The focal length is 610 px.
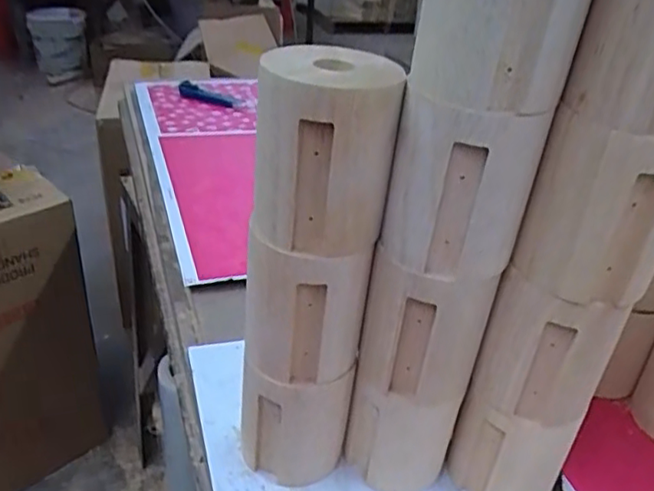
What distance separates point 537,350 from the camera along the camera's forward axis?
37.3 centimetres

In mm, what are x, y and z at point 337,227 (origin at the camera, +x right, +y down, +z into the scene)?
(6, -10, 351)

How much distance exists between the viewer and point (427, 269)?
0.356 m

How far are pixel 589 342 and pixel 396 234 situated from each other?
0.428 feet

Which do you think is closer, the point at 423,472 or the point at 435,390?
the point at 435,390

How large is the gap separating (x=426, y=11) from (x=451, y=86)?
0.140ft

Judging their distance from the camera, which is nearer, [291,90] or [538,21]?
[538,21]

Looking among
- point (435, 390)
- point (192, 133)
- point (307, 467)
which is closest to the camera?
point (435, 390)

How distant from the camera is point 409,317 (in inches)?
14.90

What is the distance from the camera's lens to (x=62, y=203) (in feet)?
3.408

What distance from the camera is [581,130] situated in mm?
312

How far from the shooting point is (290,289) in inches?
14.55

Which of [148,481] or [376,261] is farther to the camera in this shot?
[148,481]

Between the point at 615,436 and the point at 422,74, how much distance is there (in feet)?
1.217

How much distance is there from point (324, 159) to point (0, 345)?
2.896ft

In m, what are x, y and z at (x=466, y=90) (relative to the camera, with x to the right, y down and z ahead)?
(0.069, -0.077, 0.304)

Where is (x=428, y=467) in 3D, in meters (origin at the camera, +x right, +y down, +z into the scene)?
(0.075, 0.163, 0.450)

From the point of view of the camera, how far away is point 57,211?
41.01 inches

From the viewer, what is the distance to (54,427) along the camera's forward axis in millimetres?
1134

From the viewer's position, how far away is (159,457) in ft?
4.156

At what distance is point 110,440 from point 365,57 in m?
1.162

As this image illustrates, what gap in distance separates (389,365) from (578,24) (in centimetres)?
22.6

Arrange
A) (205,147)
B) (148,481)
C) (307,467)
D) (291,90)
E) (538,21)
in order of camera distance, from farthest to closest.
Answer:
1. (148,481)
2. (205,147)
3. (307,467)
4. (291,90)
5. (538,21)
